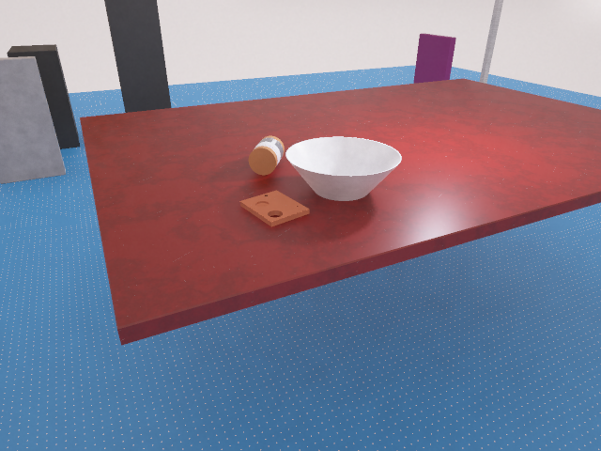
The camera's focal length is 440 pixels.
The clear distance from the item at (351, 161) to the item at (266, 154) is 5.3 centimeters.
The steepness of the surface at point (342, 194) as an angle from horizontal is 52 deg.
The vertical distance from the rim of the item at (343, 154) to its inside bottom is 7.3 centimeters.
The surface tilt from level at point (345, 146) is 53 deg.
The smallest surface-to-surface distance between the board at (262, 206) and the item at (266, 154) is 9.9 centimeters.
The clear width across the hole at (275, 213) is 2.8 centimeters.
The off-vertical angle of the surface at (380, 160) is 37 deg.
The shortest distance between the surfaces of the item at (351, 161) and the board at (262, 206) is 4.6 centimeters.
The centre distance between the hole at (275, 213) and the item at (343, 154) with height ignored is 18.6 centimeters.
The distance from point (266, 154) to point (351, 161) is 18.7 centimeters.
